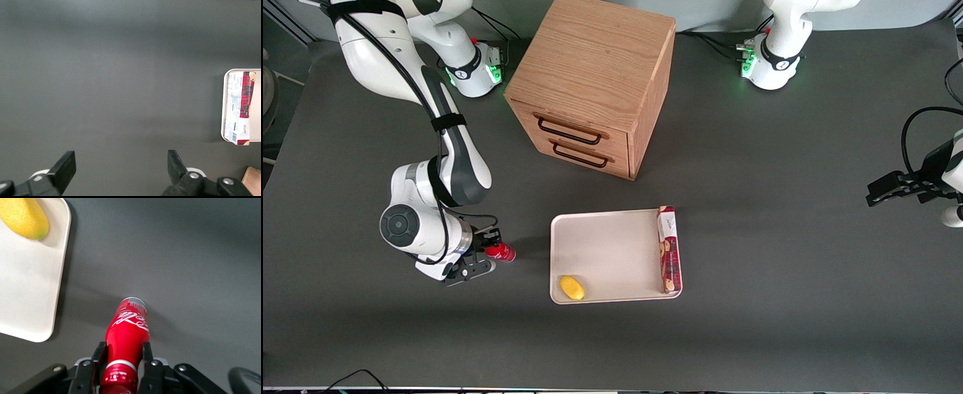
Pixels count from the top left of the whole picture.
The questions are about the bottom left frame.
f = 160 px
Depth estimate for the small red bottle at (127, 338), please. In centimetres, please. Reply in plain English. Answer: The distance between the lens and the small red bottle at (127, 338) is 14.7 centimetres.
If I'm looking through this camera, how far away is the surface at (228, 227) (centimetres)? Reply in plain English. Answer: Along the camera's viewing axis, the surface at (228, 227) is 24.3 centimetres out.
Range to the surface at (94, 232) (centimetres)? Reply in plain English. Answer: The distance from the camera to the surface at (94, 232) is 25.7 centimetres.
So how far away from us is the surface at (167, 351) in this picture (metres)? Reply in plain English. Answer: The camera sees the surface at (167, 351) at a depth of 0.300 metres.
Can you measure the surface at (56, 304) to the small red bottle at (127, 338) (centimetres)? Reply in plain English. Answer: The straight-line distance between the surface at (56, 304) and the small red bottle at (127, 338) is 19.5 centimetres.
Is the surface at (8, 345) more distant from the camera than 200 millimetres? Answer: Yes
